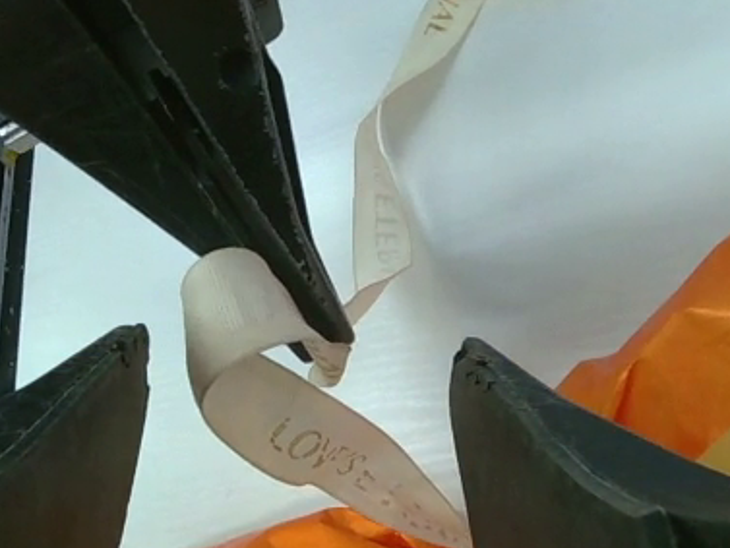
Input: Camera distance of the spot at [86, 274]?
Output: 39.7 cm
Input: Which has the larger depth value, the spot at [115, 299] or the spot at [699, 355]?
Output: The spot at [115, 299]
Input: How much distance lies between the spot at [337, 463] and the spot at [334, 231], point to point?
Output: 17.7 cm
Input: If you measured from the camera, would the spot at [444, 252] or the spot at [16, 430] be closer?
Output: The spot at [16, 430]
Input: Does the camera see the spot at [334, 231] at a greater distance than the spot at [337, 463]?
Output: Yes
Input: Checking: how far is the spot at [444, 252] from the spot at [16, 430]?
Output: 24.4 cm
